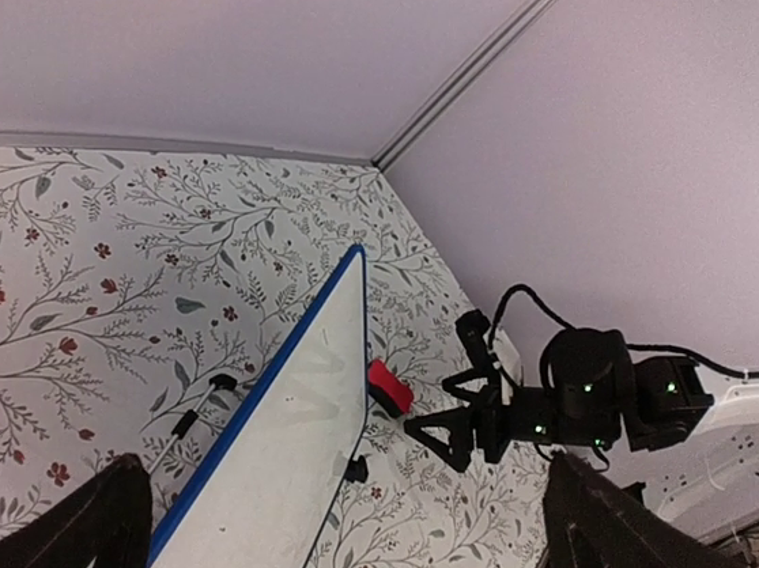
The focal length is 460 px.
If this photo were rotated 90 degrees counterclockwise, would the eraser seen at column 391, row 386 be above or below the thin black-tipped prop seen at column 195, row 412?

above

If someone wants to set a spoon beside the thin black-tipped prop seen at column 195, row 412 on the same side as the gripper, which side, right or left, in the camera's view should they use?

right

